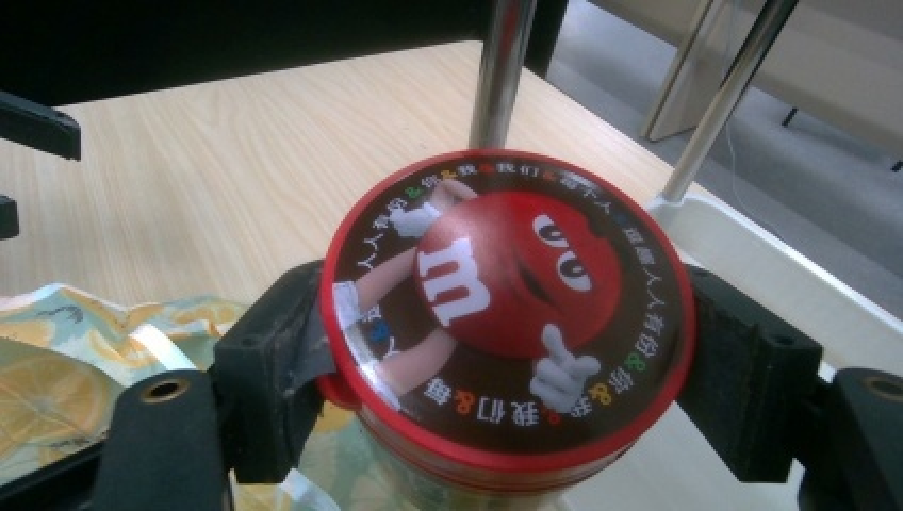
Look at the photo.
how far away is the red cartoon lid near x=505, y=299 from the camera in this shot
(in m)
roughly 0.077m
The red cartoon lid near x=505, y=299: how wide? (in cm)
roughly 6.2cm
